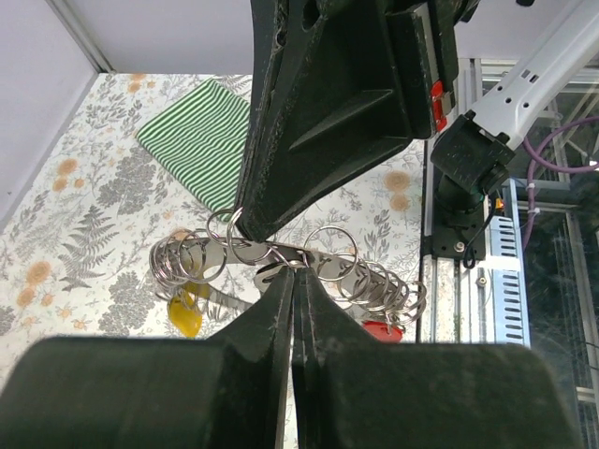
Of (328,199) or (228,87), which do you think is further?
(228,87)

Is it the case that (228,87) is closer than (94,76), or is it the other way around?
(228,87)

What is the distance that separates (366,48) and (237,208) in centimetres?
7.7

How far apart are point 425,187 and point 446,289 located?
166 millimetres

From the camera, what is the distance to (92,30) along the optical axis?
0.773m

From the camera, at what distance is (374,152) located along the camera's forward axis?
0.153 meters

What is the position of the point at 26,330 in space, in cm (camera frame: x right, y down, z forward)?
(-41.1, 15.2, 53.7)

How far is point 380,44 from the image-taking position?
13.2 cm

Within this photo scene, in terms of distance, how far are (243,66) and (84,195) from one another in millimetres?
418

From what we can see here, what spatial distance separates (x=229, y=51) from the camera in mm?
762

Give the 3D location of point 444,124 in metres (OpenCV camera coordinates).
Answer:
(0.060, -0.044, 0.152)

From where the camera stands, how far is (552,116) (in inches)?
24.64

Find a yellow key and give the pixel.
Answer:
[187,316]

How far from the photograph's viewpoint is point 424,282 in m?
0.493

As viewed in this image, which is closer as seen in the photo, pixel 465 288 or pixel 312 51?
pixel 312 51

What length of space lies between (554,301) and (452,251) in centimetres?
60.8

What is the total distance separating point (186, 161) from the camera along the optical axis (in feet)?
2.095

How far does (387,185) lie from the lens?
0.573 m

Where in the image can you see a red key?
(382, 329)
